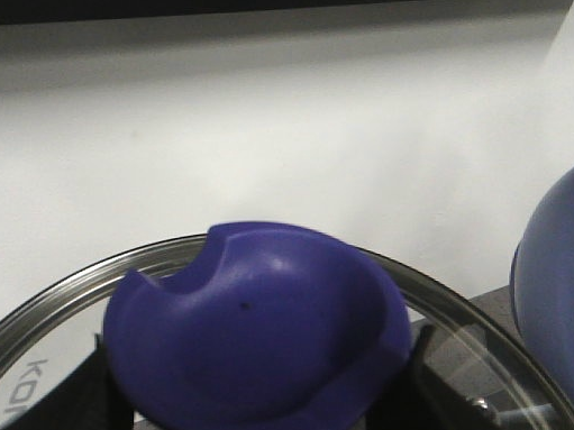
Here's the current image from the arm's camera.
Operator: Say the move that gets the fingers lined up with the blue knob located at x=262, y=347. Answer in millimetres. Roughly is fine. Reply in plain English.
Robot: 1 mm to the right and 12 mm up, roughly.
